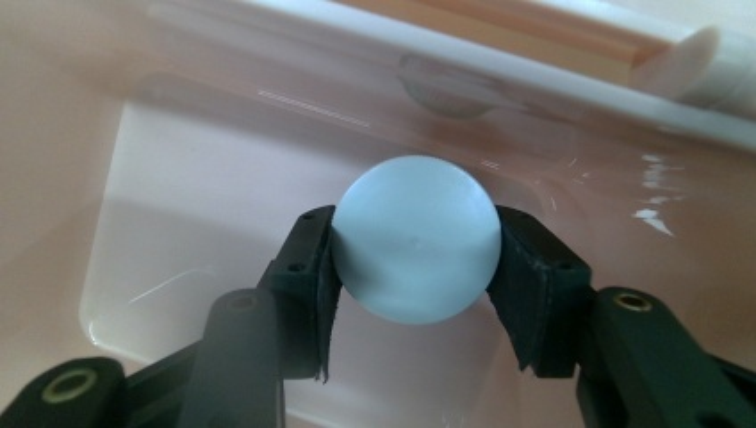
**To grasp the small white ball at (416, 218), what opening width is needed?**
Approximately 0.039 m

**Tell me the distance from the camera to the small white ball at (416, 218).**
Approximately 0.089 m

